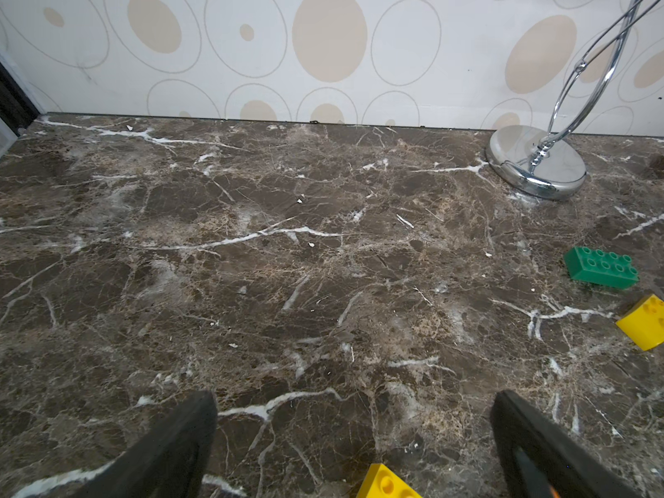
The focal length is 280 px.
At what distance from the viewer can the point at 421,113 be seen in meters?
0.476

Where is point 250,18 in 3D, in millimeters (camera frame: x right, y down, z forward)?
(-104, -280, 370)

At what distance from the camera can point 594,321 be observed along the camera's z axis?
0.274 meters

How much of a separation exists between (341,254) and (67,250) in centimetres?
26.7

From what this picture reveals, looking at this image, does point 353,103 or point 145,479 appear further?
point 353,103

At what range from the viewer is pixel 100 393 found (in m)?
0.222

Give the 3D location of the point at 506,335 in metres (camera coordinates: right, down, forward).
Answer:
(0.172, 0.079, 0.260)

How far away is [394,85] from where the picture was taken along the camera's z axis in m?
0.442

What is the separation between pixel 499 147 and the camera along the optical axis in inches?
15.96

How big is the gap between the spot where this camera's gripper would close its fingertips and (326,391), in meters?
0.145

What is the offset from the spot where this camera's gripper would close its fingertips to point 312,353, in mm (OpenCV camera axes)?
(-23, 35, 149)

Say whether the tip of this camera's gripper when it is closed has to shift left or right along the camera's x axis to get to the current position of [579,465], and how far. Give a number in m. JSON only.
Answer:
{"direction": "right", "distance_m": 0.050}

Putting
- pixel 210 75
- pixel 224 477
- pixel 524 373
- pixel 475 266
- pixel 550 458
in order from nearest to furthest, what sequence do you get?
1. pixel 550 458
2. pixel 224 477
3. pixel 524 373
4. pixel 475 266
5. pixel 210 75

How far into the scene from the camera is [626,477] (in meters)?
0.200

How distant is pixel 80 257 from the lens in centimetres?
28.6

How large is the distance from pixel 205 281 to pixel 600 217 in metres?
0.507

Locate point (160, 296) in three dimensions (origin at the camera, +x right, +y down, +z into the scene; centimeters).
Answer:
(-15.6, 4.1, 26.7)

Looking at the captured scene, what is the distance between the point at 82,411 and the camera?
21.5cm

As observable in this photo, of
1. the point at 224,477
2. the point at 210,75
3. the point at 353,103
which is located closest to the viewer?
the point at 224,477

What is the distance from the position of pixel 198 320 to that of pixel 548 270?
376 mm

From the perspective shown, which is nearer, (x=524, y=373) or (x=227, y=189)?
(x=524, y=373)

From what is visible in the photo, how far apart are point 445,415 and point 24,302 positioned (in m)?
0.368

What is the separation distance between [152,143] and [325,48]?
26.6 cm

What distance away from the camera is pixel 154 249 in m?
0.295

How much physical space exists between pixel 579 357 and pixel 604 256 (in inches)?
4.99

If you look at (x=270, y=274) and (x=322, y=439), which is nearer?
(x=322, y=439)

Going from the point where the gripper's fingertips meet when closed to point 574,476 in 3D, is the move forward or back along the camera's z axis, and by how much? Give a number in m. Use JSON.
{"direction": "back", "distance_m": 0.036}
